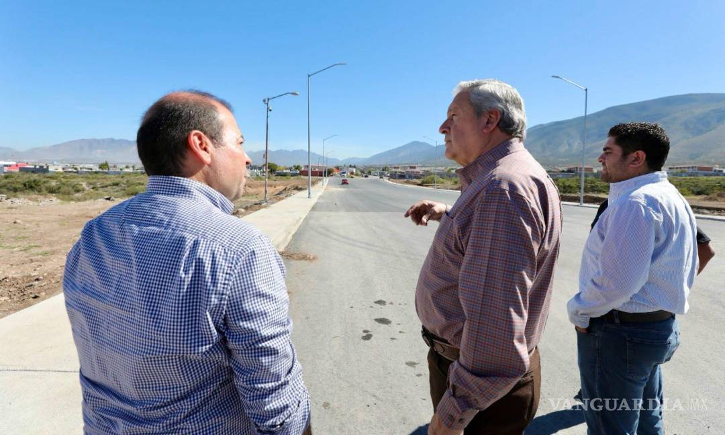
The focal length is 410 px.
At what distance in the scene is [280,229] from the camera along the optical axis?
11828mm

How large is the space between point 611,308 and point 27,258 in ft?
35.1

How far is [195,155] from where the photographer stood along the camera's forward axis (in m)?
1.43

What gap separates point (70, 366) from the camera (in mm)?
3424

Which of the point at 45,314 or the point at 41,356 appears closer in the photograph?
the point at 41,356

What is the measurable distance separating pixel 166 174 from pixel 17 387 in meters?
2.91

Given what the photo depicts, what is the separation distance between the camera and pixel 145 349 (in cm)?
122

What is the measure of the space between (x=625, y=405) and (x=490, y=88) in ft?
5.58

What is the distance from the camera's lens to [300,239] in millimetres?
11125

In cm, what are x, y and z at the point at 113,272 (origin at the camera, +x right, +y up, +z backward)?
(-77, -17, -129)

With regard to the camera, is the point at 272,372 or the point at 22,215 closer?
the point at 272,372

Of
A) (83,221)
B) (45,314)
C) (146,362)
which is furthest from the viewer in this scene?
(83,221)

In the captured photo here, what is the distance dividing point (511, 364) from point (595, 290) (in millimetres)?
918

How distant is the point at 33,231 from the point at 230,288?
15.8 metres

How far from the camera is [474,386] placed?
149 centimetres

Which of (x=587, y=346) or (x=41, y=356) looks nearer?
(x=587, y=346)

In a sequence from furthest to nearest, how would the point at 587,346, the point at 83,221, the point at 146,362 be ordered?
the point at 83,221 > the point at 587,346 > the point at 146,362

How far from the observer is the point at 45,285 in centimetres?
649

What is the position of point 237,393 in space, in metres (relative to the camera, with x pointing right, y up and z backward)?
(-0.42, -0.59, -1.39)

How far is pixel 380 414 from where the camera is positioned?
119 inches

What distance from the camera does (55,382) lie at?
3.18 metres

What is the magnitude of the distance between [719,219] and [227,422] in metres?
20.5

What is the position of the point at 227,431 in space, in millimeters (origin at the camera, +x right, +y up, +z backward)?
(-436, -692, -1343)
